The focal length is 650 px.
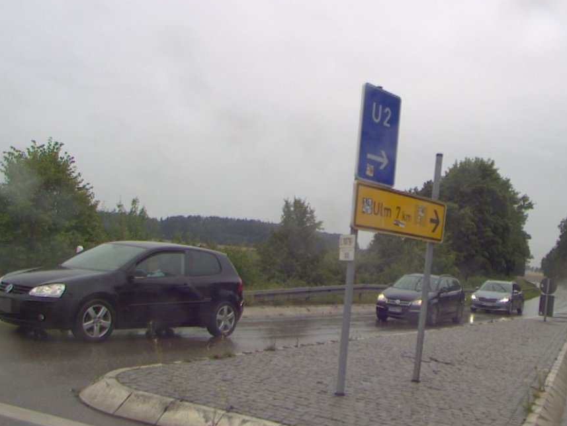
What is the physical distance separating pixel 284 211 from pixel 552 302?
48.7ft

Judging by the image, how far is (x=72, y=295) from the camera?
8960mm

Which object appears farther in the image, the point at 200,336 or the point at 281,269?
the point at 281,269

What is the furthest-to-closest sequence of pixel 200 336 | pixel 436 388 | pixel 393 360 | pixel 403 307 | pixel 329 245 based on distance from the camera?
pixel 329 245
pixel 403 307
pixel 200 336
pixel 393 360
pixel 436 388

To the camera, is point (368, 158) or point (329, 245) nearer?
point (368, 158)

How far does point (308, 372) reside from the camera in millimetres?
7238

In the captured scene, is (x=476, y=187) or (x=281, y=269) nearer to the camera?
(x=281, y=269)

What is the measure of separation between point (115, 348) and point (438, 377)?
4.35 meters

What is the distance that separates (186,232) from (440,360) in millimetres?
24216

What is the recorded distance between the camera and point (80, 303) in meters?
8.99

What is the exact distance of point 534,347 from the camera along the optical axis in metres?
12.7

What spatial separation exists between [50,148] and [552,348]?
49.2 feet

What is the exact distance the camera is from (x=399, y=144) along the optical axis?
6.73m

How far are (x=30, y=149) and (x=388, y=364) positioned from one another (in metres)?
15.5

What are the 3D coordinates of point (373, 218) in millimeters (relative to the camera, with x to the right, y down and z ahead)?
(901, 51, 6433)

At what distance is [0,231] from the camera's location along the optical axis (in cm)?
1952

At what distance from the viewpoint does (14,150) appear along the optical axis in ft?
63.9

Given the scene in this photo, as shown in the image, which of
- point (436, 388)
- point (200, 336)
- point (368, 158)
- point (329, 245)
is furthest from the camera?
point (329, 245)

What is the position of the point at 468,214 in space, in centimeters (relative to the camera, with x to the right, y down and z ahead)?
(2012, 16, 6952)

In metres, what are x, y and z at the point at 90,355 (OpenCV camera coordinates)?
(-2.38, 1.71, 8.27)

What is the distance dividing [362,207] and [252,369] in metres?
2.17

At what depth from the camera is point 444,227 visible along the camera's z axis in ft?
24.5

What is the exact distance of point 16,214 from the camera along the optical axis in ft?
61.4
